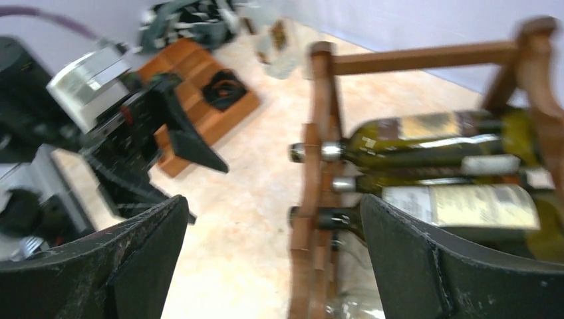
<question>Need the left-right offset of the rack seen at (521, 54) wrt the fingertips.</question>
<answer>9.2 inches to the right</answer>
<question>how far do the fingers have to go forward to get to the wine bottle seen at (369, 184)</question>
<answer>roughly 5.3 inches</answer>
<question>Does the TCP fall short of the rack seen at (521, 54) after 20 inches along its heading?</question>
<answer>no</answer>
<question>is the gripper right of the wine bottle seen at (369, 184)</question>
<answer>no</answer>
